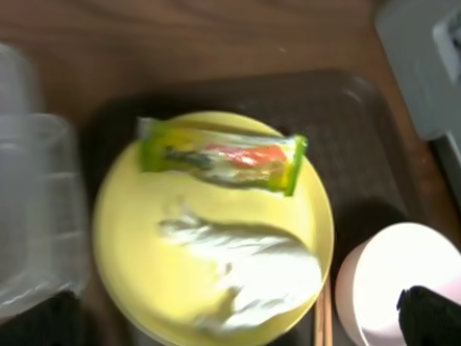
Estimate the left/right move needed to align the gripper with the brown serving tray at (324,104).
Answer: That's 8.7 cm to the right.
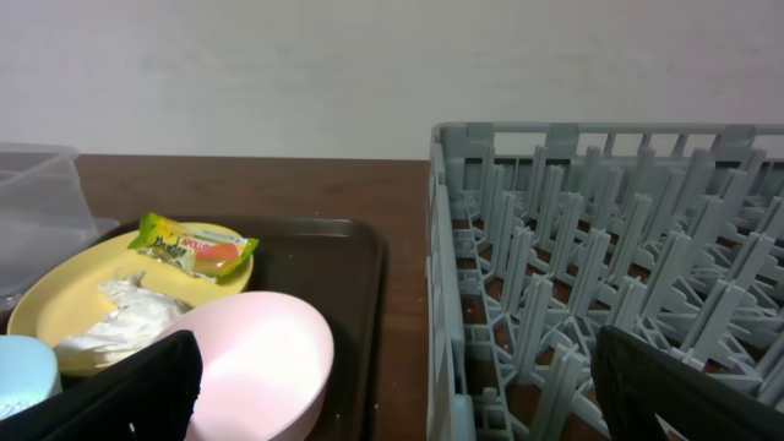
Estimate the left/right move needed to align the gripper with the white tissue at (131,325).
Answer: That's 18.8 cm to the left.
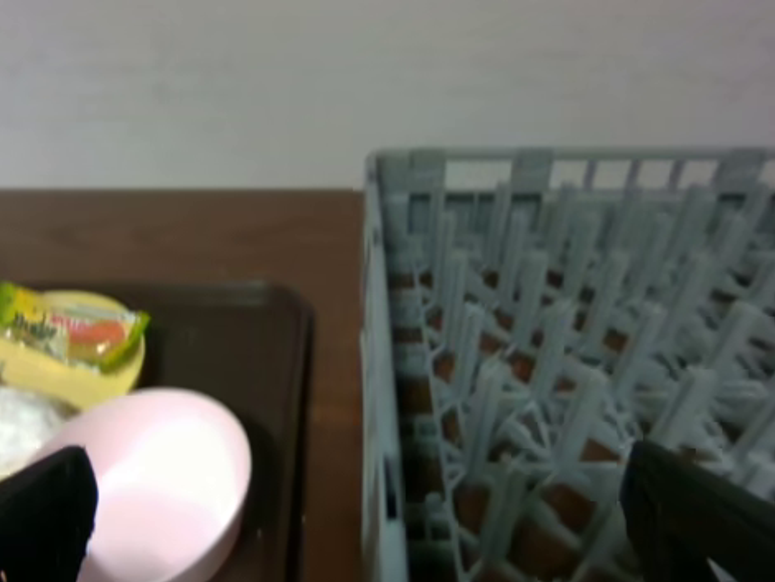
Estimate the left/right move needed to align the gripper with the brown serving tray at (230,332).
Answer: That's 9.6 cm to the left.
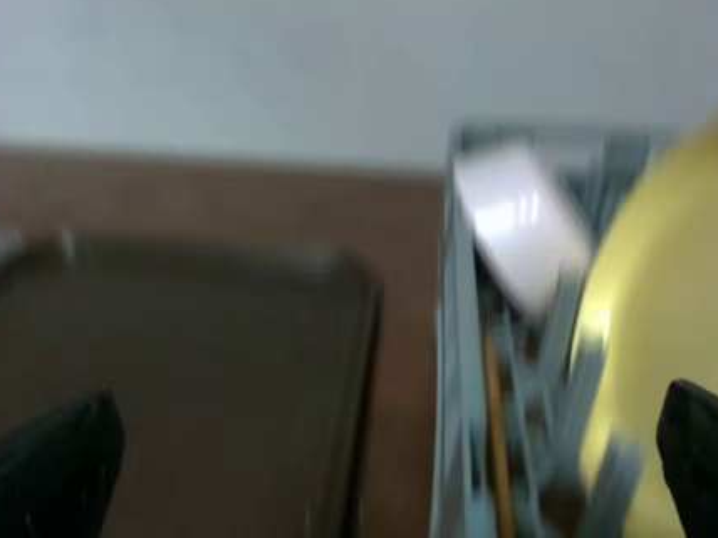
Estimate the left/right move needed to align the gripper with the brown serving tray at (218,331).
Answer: That's 11.1 cm to the left.
